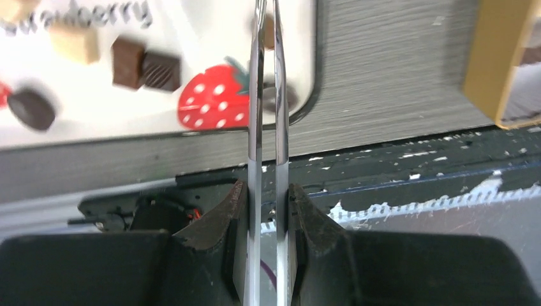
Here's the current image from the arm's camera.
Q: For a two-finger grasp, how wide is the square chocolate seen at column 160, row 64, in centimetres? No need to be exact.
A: Roughly 3 cm
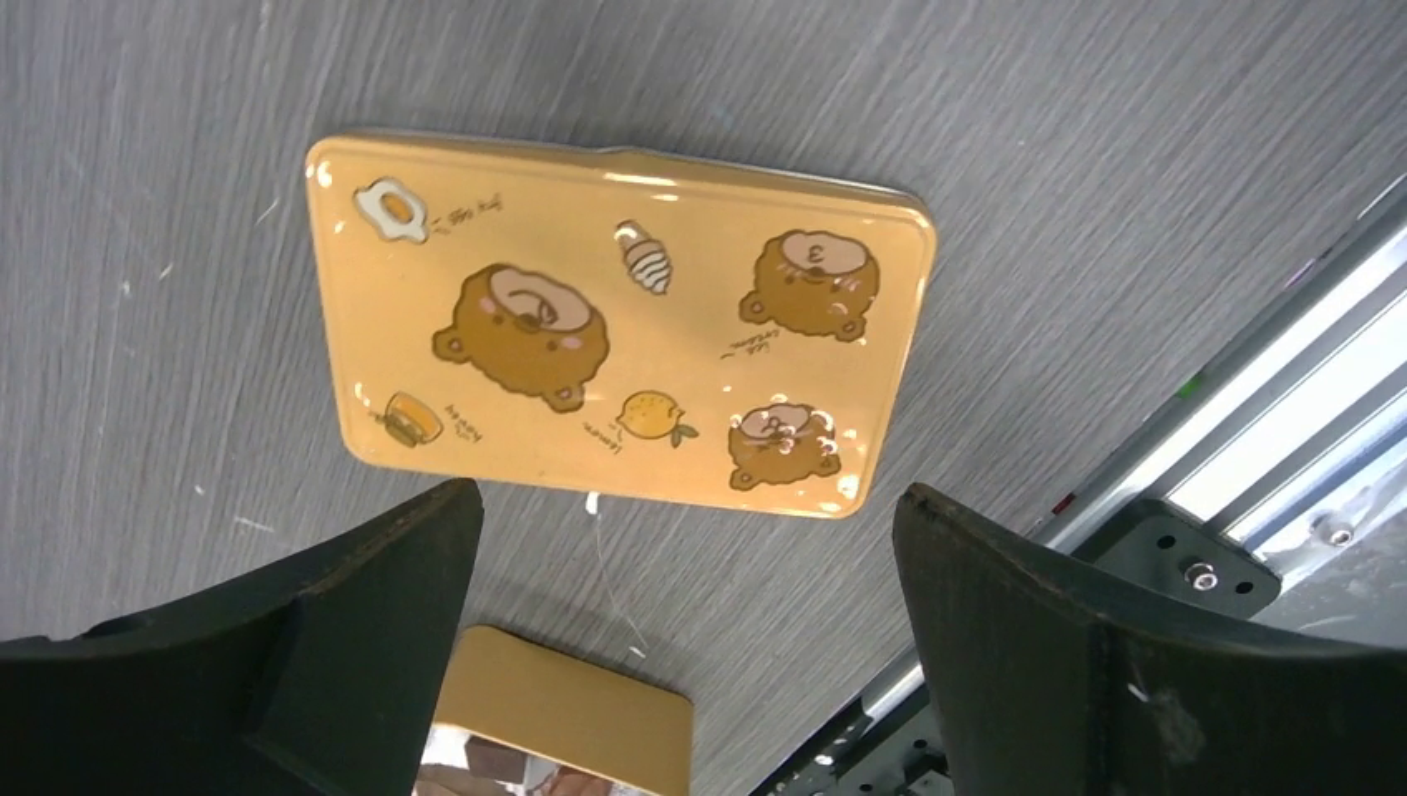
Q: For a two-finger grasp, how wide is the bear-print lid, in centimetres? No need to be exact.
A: Roughly 12 cm
